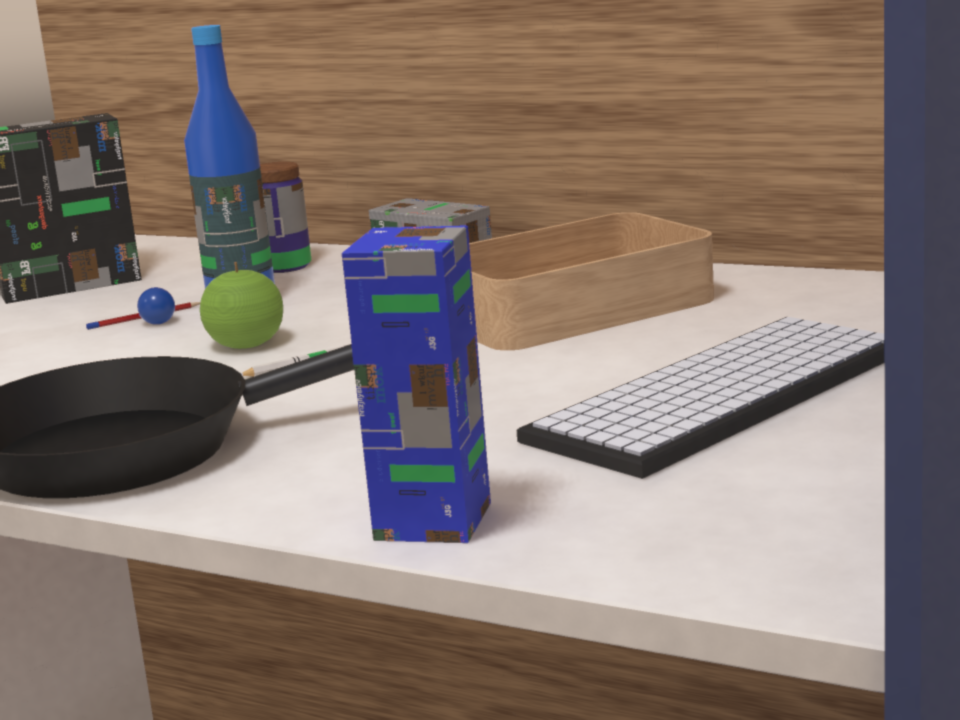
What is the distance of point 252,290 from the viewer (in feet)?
4.908

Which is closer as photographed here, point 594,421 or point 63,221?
point 594,421

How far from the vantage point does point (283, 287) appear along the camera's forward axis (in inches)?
69.02

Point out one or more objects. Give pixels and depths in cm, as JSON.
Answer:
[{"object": "pan", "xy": [129, 416], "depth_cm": 134.7}, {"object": "pencil", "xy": [133, 316], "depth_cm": 166.5}]

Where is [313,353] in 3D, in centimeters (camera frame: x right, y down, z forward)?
(-15.8, -0.6, 146.5)

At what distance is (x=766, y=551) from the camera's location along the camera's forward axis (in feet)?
3.269

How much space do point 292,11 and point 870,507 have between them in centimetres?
108.6

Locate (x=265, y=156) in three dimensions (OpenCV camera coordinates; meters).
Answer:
(-0.271, -0.257, 1.950)

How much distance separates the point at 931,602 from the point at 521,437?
422 mm

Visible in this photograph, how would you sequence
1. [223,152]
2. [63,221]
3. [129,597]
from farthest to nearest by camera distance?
[129,597]
[63,221]
[223,152]

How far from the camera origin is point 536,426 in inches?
47.64

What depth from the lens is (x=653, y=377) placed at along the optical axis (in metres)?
1.294

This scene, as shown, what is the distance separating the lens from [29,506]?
117.5cm

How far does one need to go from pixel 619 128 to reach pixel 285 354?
473mm

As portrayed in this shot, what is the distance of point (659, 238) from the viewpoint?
64.22 inches

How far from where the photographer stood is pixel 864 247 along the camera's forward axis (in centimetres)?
161.6

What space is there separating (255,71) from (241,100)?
4.5 centimetres
